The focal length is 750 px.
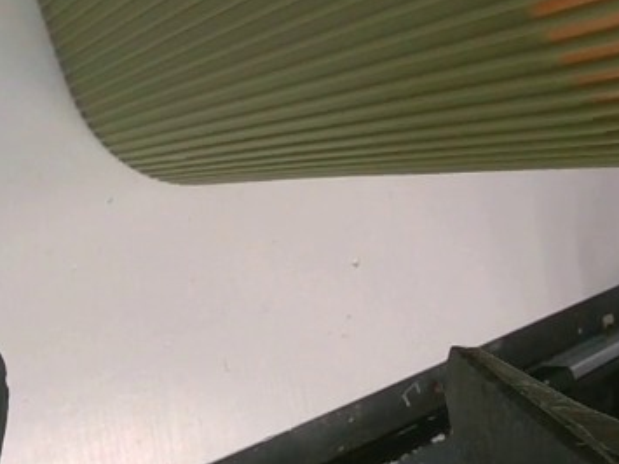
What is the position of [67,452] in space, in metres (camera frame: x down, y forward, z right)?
(0.087, 0.282, -0.095)

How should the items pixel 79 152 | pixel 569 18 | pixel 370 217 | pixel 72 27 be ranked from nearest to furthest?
pixel 569 18, pixel 72 27, pixel 79 152, pixel 370 217

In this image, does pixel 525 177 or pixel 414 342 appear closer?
pixel 414 342

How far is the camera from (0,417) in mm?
139

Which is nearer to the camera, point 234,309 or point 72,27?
point 72,27

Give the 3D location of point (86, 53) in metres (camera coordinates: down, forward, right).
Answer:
(-0.065, 0.270, -0.082)

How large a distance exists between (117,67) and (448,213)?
0.248 metres

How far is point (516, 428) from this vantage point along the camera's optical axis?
11.4cm

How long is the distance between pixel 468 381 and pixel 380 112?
77 mm

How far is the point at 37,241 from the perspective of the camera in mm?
278

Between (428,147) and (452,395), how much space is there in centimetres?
7.1

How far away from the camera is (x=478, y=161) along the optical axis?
0.194 m

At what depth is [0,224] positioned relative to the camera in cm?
26.9

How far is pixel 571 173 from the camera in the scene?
0.546 meters

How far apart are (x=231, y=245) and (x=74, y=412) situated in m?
0.103

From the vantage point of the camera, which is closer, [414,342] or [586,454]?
[586,454]

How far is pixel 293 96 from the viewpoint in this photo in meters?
0.205

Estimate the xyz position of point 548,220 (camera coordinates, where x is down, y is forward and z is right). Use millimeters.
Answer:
(-7, 526, 159)

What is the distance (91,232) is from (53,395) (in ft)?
0.215

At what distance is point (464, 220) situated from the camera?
46.1 centimetres

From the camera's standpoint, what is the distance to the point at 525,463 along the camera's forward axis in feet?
0.366

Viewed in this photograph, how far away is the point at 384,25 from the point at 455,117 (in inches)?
1.07

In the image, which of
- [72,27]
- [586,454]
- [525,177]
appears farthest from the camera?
[525,177]
